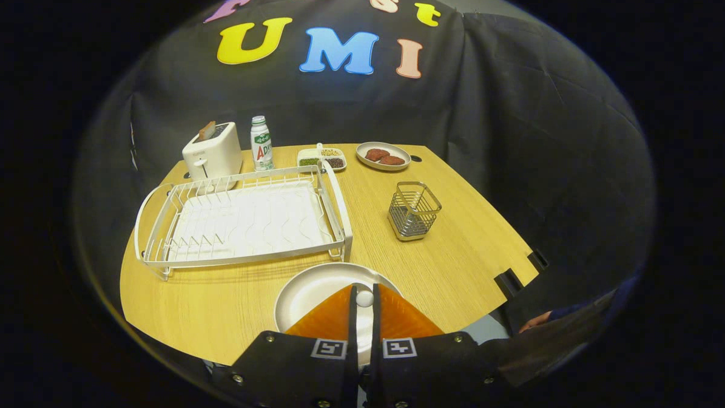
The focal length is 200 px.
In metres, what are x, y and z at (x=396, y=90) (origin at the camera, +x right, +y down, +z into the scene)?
(0.165, -0.650, 0.832)

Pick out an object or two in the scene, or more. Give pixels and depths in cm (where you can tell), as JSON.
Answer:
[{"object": "white round-ended spoon", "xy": [363, 297]}, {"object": "round white plate", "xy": [306, 294], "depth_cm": 28.0}, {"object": "wooden worktop", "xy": [454, 262], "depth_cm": 38.0}]

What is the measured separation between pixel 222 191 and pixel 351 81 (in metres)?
0.734

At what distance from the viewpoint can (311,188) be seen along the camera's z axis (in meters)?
0.519

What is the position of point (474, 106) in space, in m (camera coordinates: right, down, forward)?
(0.646, -0.663, 0.896)

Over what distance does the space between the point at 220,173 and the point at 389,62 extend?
89.1cm

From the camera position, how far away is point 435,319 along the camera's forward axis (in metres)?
0.266

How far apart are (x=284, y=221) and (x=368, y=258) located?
0.206 m

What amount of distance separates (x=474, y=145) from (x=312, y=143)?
917 millimetres

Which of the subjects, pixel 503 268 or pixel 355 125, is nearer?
pixel 503 268

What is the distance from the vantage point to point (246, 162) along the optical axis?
589 mm

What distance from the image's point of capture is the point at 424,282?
1.099 ft

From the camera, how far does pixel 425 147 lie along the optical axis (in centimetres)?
102.8

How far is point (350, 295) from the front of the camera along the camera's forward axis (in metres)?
0.117

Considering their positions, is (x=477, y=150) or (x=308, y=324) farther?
(x=477, y=150)

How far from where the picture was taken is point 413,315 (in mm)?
90

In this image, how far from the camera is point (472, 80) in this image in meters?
0.811
